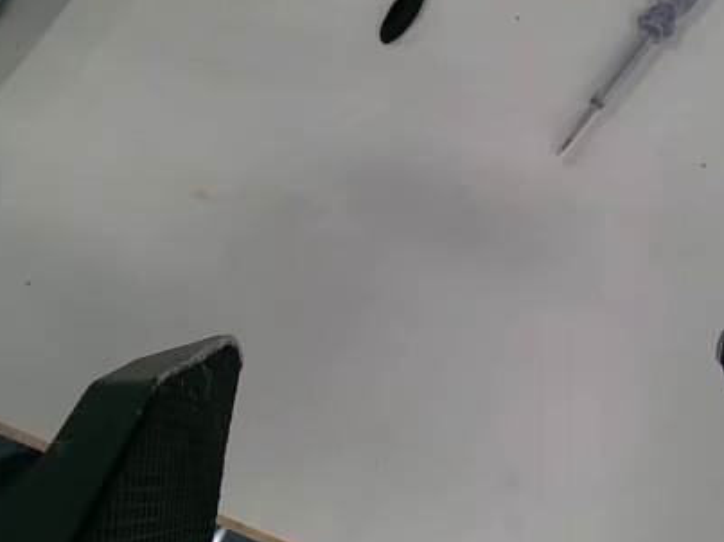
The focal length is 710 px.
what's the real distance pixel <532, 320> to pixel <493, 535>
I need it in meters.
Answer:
Close to 0.066 meters.
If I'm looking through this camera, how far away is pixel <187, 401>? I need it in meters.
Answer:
Its depth is about 0.084 meters.
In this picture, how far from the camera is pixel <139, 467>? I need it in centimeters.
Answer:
The camera is 6.9 centimeters from pixel <139, 467>.
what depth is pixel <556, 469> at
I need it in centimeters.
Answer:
Roughly 20.0 centimeters.
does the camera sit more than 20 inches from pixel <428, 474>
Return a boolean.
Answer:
False
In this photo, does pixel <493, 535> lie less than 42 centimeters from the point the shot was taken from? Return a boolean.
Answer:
True
